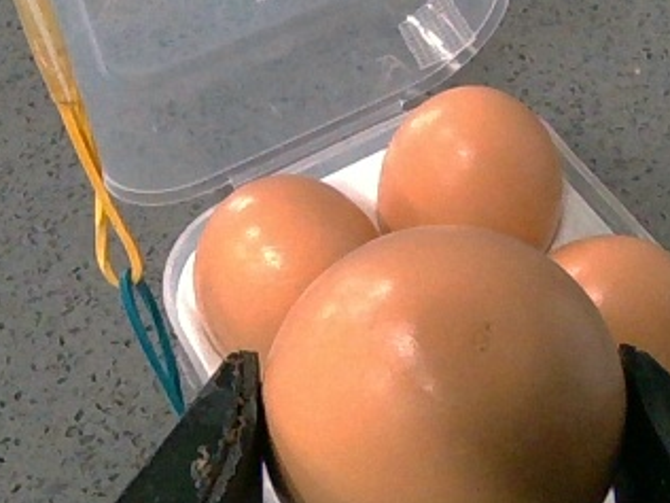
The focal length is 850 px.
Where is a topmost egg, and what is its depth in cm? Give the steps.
Pixel: (471, 160)
Endpoints: (387, 152), (560, 173)
Apparent span = √((560 - 387)² + (173 - 152)²) = 174 px
Real span ≈ 3.9 cm
Depth = focal length × real span / apparent span = 850 × 3.9 / 174 = 19.1 cm
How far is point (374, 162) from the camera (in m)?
0.206
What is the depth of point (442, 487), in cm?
8.1
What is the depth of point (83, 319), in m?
0.219
